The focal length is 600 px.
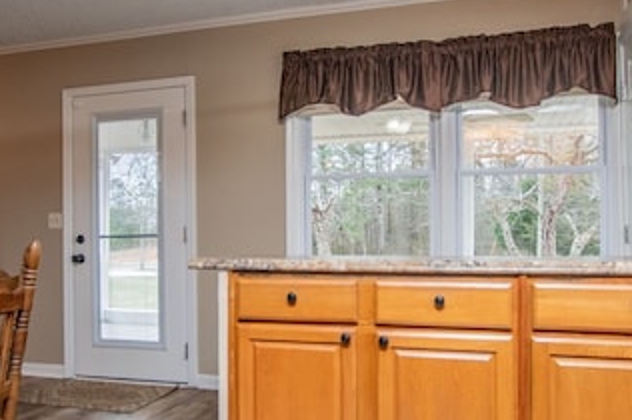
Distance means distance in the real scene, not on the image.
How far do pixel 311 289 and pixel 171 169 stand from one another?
253 centimetres

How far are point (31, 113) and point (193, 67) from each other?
4.50ft

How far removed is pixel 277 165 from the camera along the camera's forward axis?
3.90 metres

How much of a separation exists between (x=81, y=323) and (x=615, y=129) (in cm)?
372

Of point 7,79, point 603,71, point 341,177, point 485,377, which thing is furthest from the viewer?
point 7,79

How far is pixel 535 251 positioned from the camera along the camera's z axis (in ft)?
11.5

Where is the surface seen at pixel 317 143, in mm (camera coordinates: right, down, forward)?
(5, -428, 3912)

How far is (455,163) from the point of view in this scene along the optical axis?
3.62 meters

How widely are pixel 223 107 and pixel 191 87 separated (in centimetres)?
27

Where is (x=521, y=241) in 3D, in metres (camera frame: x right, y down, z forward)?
(1.21, 0.19, 3.53)

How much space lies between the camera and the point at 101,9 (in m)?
3.84

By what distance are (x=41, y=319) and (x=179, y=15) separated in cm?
242

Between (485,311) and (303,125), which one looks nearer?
(485,311)

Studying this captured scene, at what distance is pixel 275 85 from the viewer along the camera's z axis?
12.9ft

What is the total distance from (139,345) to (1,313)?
265 centimetres

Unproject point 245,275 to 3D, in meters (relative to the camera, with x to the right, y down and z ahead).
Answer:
(-0.23, 0.21, 1.93)

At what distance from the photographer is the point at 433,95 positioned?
11.5 feet

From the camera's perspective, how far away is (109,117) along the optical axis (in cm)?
432

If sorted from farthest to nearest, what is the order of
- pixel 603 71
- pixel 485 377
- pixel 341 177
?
pixel 341 177
pixel 603 71
pixel 485 377

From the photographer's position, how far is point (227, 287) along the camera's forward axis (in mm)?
1920

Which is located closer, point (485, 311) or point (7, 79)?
point (485, 311)

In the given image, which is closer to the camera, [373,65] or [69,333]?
[373,65]

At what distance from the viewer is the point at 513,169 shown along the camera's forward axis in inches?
140
